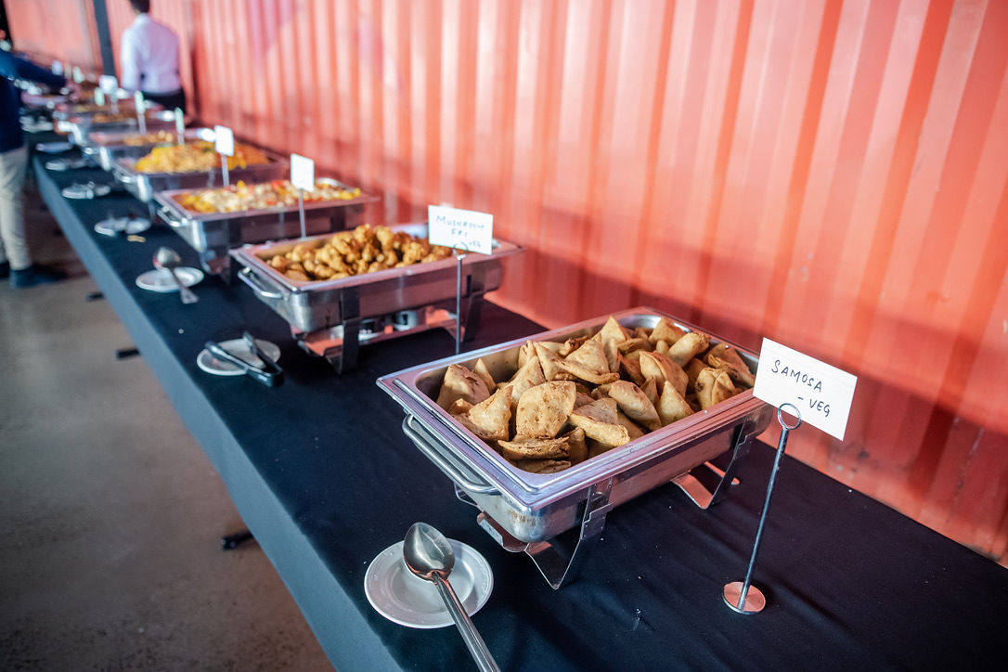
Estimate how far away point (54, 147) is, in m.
3.65
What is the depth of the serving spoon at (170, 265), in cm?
180.3
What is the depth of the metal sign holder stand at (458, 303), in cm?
125.6
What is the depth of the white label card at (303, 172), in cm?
182.2
